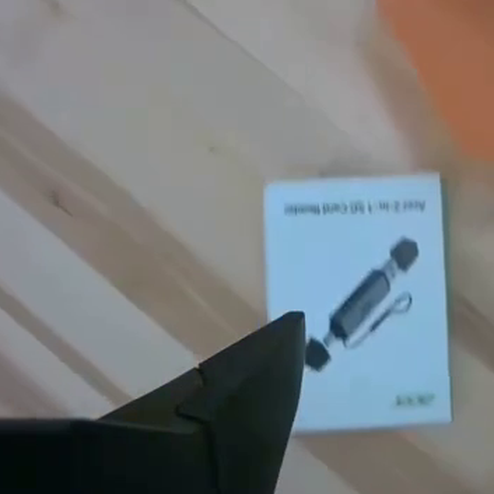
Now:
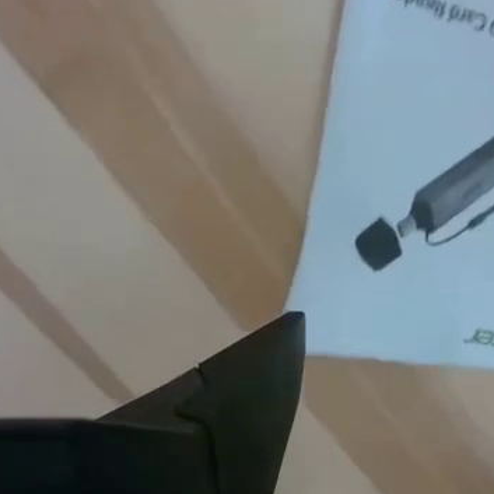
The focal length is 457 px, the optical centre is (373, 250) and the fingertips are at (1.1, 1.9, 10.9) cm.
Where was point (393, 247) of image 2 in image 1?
[324, 354]
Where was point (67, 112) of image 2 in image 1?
[137, 302]
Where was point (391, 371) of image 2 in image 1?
[341, 438]
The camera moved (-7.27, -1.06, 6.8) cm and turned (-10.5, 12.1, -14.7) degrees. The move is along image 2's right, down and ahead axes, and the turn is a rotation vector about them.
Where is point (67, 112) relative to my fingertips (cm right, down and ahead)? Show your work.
Same point in image 1: (137, 302)
Lens distortion: small
Without the rotation = (137, 302) rotated by (10.5, -12.1, 14.7) degrees = (0, 135)
Disparity in x = 0 - 67 = -67 px
Pixels from centre = 0 - 373 = -373 px
Depth = (focal length · move right - pixels from centre · move ahead) / disparity = (457 · (-7.27) - (-373) · 6.8) / (-67) = (-3322.39 - (-2536.4)) / (-67) = -785.99 / (-67) = 11.7 cm
Right of the camera ≈ -8.0 cm
Down from the camera ≈ -3.6 cm
Offset = (right, down, depth) - fingertips = (-8.0, -3.6, 11.7) - (1.1, 1.9, 10.9) = (-9.1, -5.5, 0.8) cm
Would closing now pinch that exact spot? no
